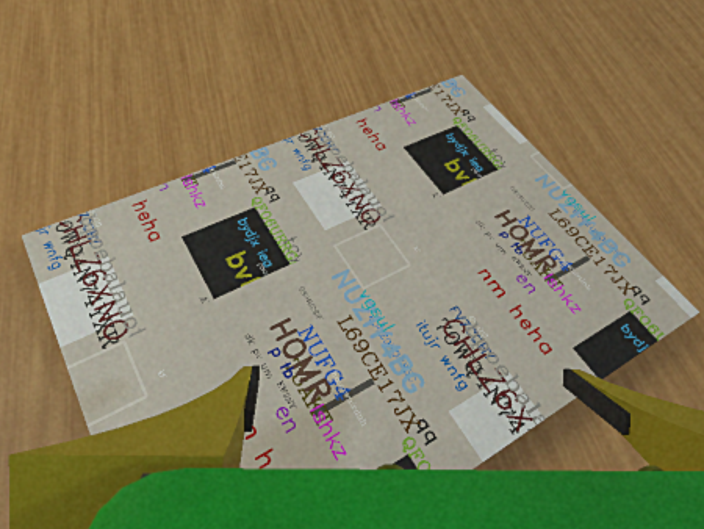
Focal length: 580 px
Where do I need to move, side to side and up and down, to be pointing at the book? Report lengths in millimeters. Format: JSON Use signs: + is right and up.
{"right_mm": -4, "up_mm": 3}
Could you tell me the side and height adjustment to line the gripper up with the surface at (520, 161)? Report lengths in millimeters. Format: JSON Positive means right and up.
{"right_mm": 78, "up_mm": 52}
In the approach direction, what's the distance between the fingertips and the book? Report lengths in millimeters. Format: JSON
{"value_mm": 83}
